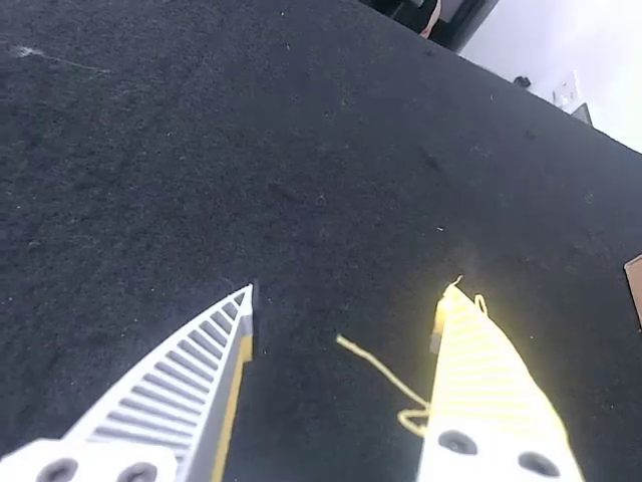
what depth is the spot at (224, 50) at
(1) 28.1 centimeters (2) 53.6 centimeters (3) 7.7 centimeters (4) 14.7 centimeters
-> (1) 28.1 centimeters
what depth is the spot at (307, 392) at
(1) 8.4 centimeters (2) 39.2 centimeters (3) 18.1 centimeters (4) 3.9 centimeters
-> (3) 18.1 centimeters
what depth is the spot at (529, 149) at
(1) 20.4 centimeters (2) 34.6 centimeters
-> (2) 34.6 centimeters
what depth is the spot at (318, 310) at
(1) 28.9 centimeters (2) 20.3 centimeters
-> (2) 20.3 centimeters
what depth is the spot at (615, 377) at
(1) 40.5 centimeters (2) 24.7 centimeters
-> (2) 24.7 centimeters
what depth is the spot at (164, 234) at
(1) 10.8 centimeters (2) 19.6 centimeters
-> (2) 19.6 centimeters
